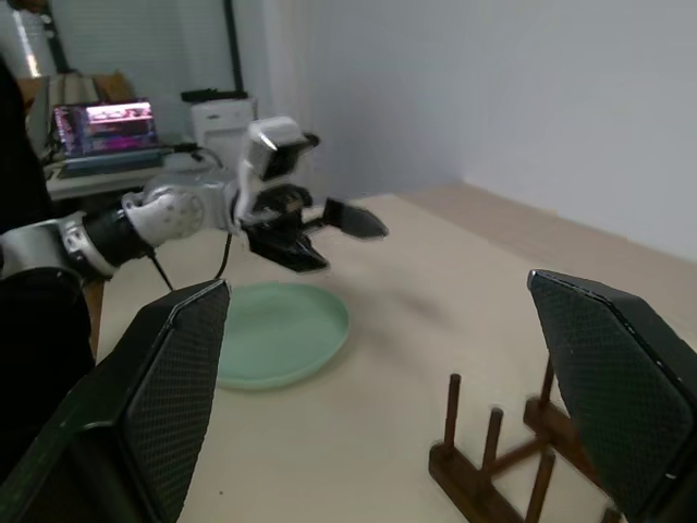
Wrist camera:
Determine whether the point at (224, 284) or the point at (167, 427) is closer to the camera. Return JSON.
Answer:
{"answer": "point at (167, 427)"}
How far does the camera sit from the point at (637, 411)? In centimeters, please. No need to be exact. Return JSON.
Answer:
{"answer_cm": 7}
How far into the scene is the point at (601, 390), counting from the camera? In centimeters, please. No need to be exact. Return JSON.
Answer:
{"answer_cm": 8}
Which of the point at (115, 233) and the point at (424, 320) is the camera farther from? Return JSON.
Answer:
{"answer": "point at (424, 320)"}
